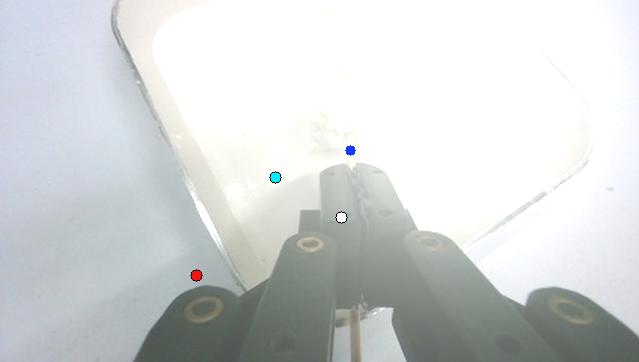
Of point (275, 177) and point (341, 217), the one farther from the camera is point (275, 177).
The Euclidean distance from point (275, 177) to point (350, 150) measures 35 millimetres.
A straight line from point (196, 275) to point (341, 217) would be 58 millimetres long.
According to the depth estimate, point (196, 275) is 107 millimetres from the camera.
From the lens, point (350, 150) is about 99 millimetres away.
